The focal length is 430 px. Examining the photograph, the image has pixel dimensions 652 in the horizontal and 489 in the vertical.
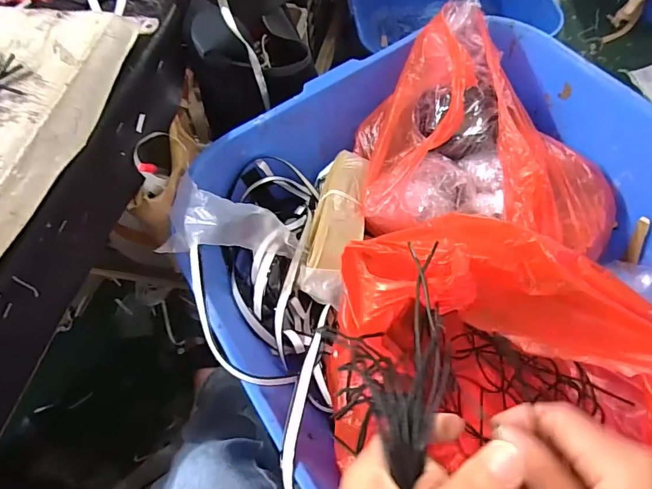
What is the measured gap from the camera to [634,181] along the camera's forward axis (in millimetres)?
497

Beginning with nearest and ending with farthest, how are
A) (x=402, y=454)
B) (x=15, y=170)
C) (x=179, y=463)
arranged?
(x=402, y=454) < (x=15, y=170) < (x=179, y=463)

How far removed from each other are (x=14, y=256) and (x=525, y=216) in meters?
0.464

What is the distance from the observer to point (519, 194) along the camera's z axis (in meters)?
0.470

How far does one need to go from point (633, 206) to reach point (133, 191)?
56.0cm

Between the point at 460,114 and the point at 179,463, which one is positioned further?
the point at 460,114

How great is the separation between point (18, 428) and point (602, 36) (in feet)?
6.383

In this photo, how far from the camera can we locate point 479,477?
18.5cm

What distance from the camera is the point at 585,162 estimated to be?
51.1 cm

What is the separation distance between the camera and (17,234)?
12.39 inches

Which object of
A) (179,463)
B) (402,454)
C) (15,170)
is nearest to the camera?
(402,454)

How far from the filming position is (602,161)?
51.8 cm

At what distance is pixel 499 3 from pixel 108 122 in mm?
1462

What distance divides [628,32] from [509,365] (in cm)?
142.1

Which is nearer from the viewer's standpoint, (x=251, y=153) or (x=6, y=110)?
(x=6, y=110)

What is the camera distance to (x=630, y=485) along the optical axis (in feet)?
0.579

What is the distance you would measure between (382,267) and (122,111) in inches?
10.95

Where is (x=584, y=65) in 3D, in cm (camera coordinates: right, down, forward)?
(31.3, -21.7, 51.0)

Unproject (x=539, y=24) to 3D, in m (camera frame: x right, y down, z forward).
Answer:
(0.668, -0.688, 1.320)

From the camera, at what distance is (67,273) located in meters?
0.360

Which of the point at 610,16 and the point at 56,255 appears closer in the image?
the point at 56,255

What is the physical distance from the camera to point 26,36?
0.398m

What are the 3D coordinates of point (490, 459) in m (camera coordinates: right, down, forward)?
(0.073, 0.094, 0.187)
